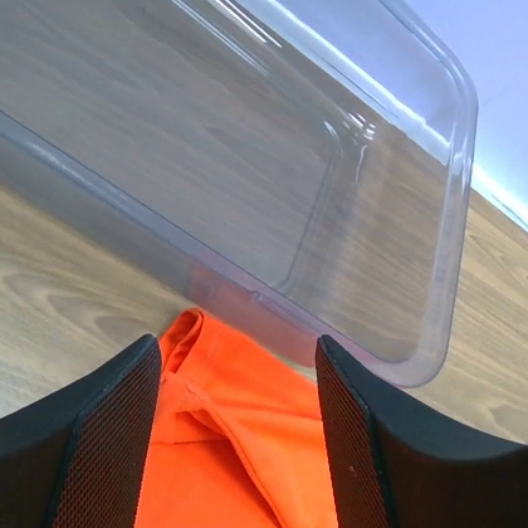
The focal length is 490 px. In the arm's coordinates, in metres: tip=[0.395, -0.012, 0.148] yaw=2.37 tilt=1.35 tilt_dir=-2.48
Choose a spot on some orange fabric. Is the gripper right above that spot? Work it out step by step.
Orange fabric: at (236, 506)
Where the gripper would land: (109, 411)
Gap right in the image: about 0.077 m
Gap up in the image: about -0.046 m
Image right, in the arm's axes = (cos(yaw), sin(yaw)) = (cos(2.37), sin(2.37)) = (-0.717, 0.697)
Image up, in the arm's axes = (-sin(yaw), cos(yaw)) = (-0.697, -0.717)
Move = gap right * image right + gap up * image up = 0.077 * (-0.717, 0.697) + (-0.046) * (-0.697, -0.717) = (-0.023, 0.087) m
New position = tip + move = (0.395, -0.012) + (-0.023, 0.087) = (0.372, 0.075) m
Length of the move = sqrt((-0.023)^2 + 0.087^2) = 0.090 m
Lined up (within 0.02 m)? 0.090 >= 0.02, so no
